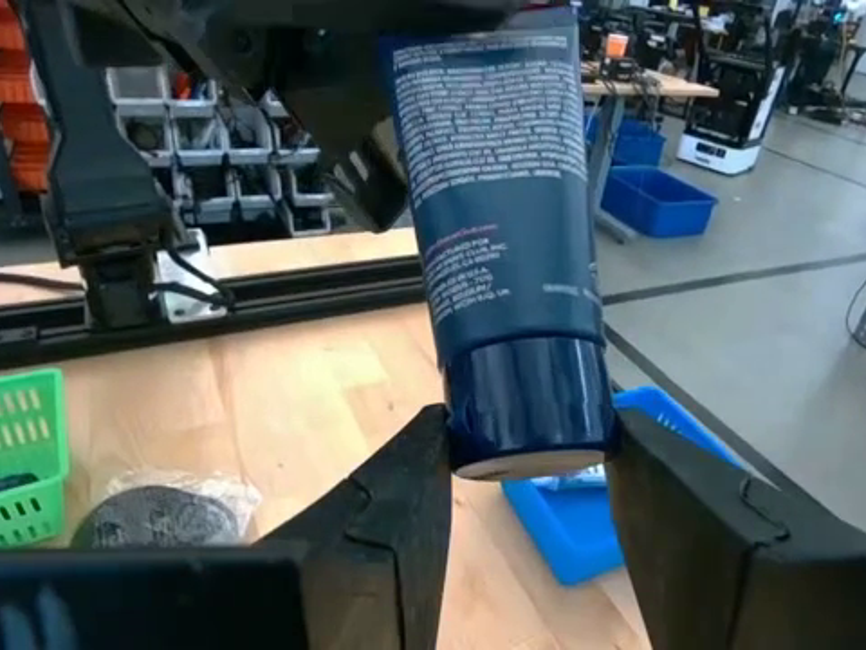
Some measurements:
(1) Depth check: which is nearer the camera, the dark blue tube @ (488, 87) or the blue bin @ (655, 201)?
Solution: The dark blue tube.
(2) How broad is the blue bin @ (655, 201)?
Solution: ~0.579 meters.
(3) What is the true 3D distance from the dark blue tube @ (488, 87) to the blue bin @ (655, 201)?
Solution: ~3.147 meters.
